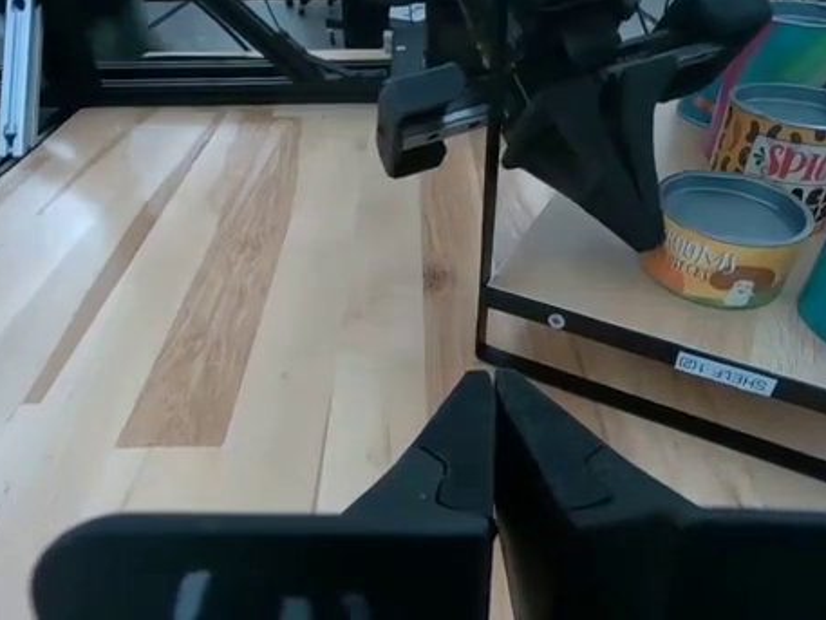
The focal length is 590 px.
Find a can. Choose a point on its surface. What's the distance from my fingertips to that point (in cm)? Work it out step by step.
Where the fingertips would meet: at (486, 399), depth ≈ 10.9 cm
Can: at (738, 225), depth ≈ 25.6 cm
Forward = object depth − fingertip depth = 25.6 − 10.9 = 14.7 cm
Right of the fingertips ≈ 12.5 cm
Down from the fingertips ≈ -5.1 cm
Distance = √(forward² + right² + down²) = √(14.7² + 12.5² + (-5.1)²) = 20.0 cm
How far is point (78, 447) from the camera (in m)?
0.256
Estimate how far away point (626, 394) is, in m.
0.282
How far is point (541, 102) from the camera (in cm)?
24.4
